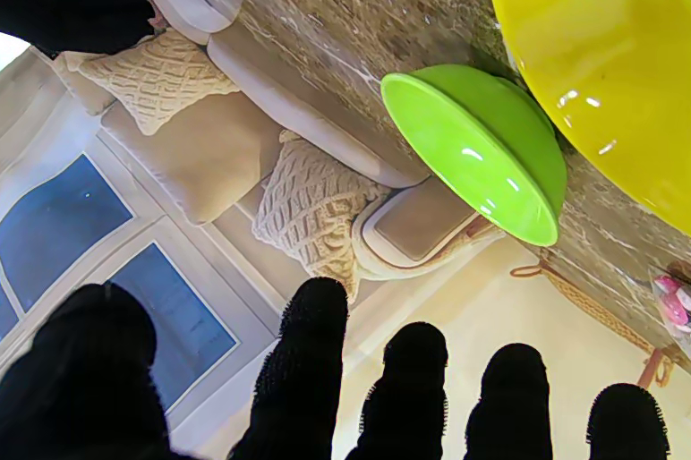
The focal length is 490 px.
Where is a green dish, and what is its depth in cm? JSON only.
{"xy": [475, 128], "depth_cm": 24.3}
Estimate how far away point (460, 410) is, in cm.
55.3
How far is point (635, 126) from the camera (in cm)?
15.8
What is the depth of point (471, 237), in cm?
60.2
